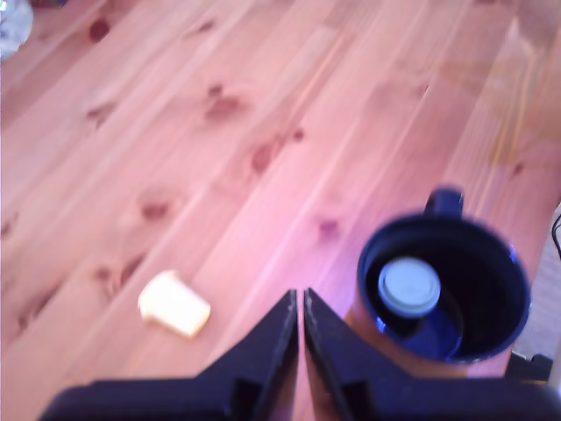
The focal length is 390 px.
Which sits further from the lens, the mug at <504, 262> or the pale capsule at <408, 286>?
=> The pale capsule.
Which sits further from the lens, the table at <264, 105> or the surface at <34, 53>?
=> The surface at <34, 53>.
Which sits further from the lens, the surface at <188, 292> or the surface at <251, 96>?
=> The surface at <251, 96>.
